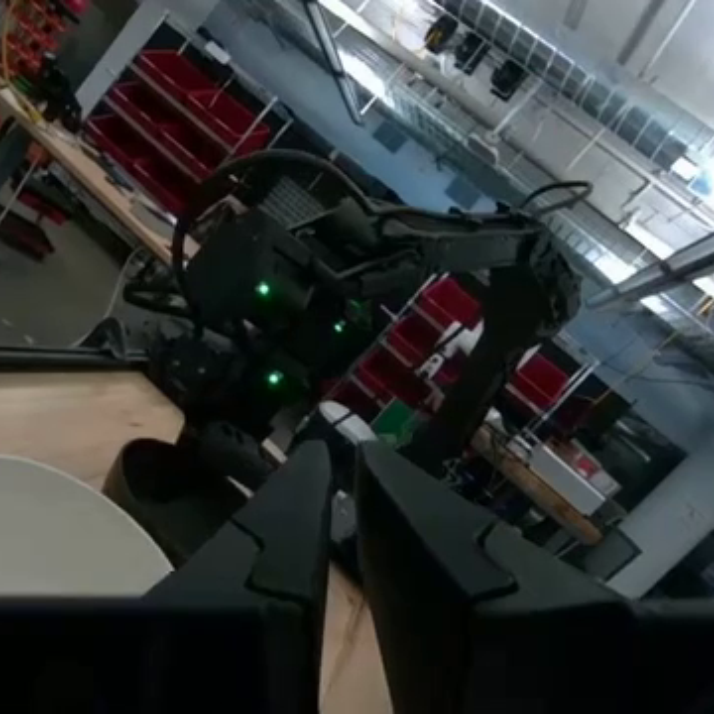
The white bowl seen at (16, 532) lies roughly 28 cm from the fingertips.
